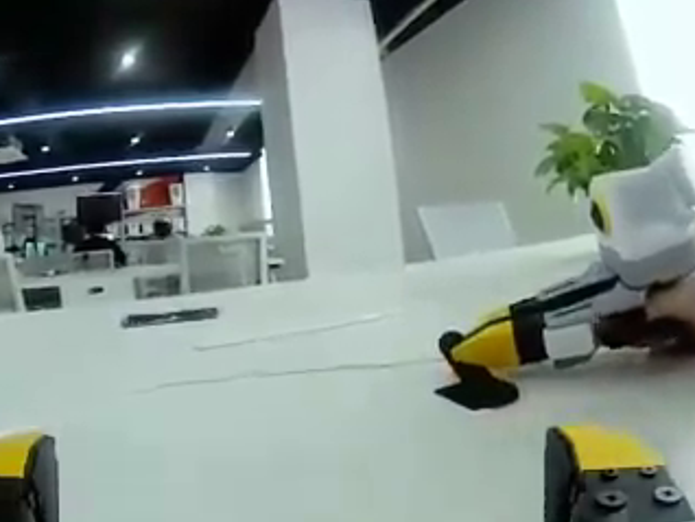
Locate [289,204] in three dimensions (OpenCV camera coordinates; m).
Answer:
(-0.385, -0.378, 3.025)

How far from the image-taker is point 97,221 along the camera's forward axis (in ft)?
11.612

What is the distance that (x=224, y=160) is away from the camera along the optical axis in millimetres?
4967

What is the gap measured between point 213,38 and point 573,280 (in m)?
3.913

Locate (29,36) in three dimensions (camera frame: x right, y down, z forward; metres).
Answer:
(-2.542, -1.805, 2.712)

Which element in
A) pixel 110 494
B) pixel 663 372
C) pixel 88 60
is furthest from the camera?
pixel 88 60

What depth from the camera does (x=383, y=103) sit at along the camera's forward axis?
311.9 centimetres

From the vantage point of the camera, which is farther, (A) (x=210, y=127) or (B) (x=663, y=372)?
(A) (x=210, y=127)

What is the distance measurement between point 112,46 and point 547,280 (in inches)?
154.28

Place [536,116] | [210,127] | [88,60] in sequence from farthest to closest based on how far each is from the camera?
[210,127] → [88,60] → [536,116]

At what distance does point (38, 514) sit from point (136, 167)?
17.978 feet

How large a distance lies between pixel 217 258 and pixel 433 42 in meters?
2.499

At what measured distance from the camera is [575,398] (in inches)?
8.78

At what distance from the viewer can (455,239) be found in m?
1.536

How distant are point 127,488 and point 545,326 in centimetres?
23.9

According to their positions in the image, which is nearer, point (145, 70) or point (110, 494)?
point (110, 494)

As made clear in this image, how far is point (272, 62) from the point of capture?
120.53 inches

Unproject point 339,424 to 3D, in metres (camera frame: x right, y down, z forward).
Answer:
(-0.002, 0.088, 0.235)

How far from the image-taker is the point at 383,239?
10.245 feet

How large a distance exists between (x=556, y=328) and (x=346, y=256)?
9.087 ft

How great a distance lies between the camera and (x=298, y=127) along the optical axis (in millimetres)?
2881

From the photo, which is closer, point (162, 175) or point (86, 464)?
point (86, 464)

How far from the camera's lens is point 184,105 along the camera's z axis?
14.249ft
